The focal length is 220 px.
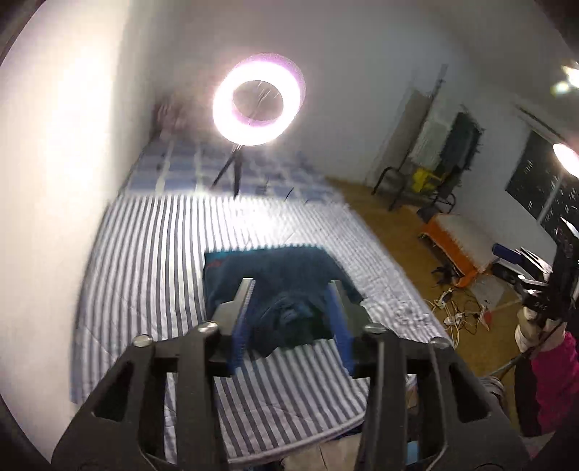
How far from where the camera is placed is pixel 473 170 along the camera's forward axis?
7.620 feet

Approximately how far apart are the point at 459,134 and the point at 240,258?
279.7 cm

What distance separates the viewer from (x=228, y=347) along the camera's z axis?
71 mm

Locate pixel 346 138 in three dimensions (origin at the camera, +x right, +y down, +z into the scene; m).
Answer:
(0.553, -0.886, 1.967)

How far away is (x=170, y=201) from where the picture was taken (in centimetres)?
63.9

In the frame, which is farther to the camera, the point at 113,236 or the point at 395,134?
the point at 395,134

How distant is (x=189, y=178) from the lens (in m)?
0.800

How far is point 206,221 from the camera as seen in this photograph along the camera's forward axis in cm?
63.1

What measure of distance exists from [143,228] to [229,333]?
1.852 ft

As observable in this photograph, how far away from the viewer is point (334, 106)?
67.31 inches

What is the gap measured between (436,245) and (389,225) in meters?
0.507

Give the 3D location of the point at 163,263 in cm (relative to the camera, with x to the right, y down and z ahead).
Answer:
(-29.3, 7.7, 45.4)

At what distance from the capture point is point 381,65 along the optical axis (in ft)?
5.038

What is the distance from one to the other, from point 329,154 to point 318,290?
182.3cm

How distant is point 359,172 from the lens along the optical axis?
2.286 metres

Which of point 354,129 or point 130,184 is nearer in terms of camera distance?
point 130,184

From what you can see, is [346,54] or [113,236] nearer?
[113,236]

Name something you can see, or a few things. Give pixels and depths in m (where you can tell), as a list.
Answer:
- bed (152,253): 0.460 m
- blue garment (289,287): 0.423 m
- pink sleeve (553,380)
- orange stool (456,245): 1.494 m
- wood floor (394,217): 2.214 m
